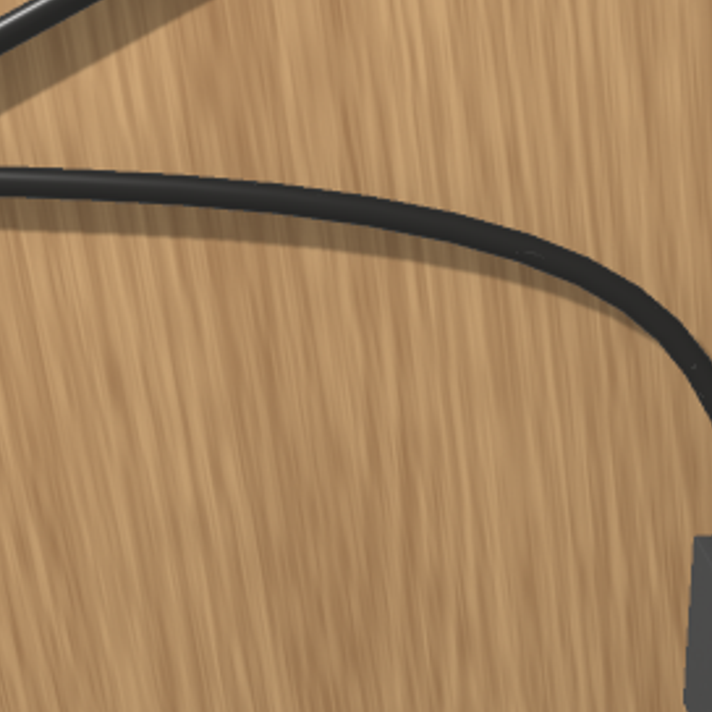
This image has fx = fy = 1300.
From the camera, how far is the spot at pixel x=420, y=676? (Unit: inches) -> Estimated at 10.0 inches.
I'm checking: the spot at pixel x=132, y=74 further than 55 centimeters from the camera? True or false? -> false
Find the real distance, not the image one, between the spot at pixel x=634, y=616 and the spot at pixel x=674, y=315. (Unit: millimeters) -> That's roughly 60 millimeters.
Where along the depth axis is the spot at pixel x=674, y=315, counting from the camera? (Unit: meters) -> That's 0.237 meters.
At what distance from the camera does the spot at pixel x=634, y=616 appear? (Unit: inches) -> 9.8 inches from the camera.
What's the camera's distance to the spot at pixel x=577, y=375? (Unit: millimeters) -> Approximately 240 millimeters.
